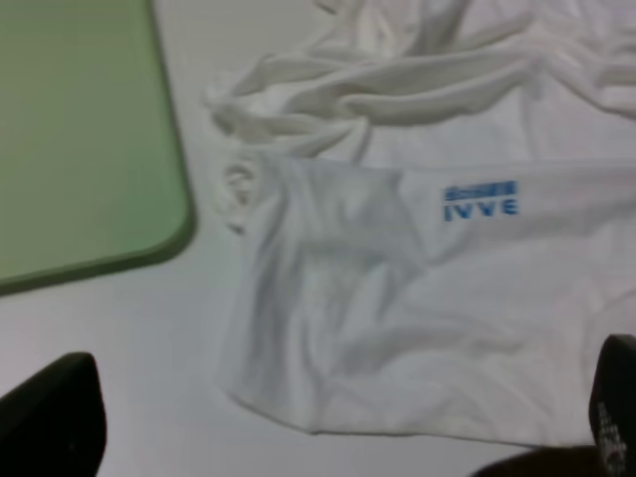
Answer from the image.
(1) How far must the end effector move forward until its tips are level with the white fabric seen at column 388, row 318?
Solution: About 231 mm, forward only.
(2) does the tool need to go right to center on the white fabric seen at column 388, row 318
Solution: Yes.
